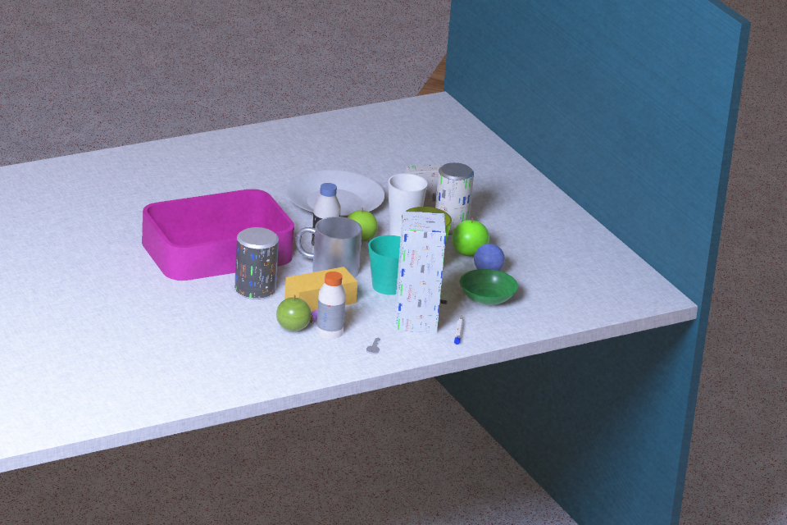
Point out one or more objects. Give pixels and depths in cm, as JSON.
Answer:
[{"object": "cup", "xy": [384, 263], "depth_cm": 491.9}]

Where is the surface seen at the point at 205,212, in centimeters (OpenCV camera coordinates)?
(-34.8, -9.3, 510.8)

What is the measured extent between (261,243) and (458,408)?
1.150 meters

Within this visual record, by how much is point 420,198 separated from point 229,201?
35.6 centimetres

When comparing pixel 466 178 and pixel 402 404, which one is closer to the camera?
pixel 466 178

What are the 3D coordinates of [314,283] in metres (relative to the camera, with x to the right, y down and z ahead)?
(-0.140, 0.037, 4.888)

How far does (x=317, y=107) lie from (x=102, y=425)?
270.7 centimetres

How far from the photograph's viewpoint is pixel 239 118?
7.039 meters

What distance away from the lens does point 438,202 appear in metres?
5.157

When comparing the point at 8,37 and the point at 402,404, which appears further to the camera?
the point at 8,37

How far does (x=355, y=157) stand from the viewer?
5424mm

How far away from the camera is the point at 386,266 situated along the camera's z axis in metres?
4.921

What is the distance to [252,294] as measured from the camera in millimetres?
4903

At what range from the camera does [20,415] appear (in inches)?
178.29

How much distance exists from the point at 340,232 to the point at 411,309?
0.275 metres

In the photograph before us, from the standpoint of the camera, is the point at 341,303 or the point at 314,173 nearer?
the point at 341,303

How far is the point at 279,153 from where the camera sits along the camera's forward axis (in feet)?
17.770

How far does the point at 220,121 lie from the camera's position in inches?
276.18
